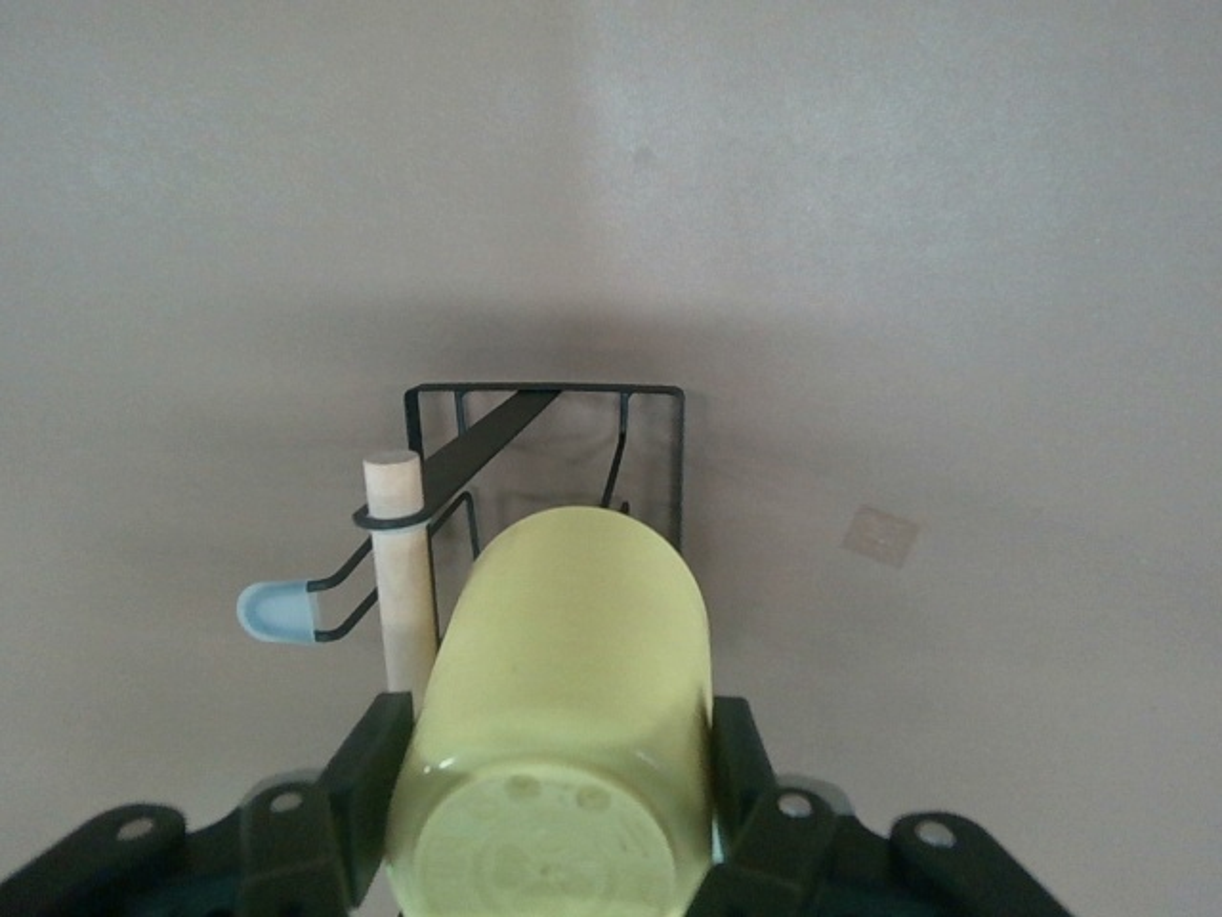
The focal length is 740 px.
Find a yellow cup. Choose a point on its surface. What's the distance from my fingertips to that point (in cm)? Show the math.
Where the fingertips would meet: at (567, 730), depth ≈ 16.4 cm
Yellow cup: at (554, 788), depth ≈ 11.7 cm
Ahead = object depth − fingertip depth = 11.7 − 16.4 = -4.7 cm
Right of the fingertips ≈ 0.1 cm
Down from the fingertips ≈ -0.8 cm
Distance = √(ahead² + right² + down²) = √((-4.7)² + 0.1² + (-0.8)²) = 4.8 cm
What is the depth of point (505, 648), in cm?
14.1
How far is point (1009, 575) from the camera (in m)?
0.342
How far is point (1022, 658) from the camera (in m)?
0.352
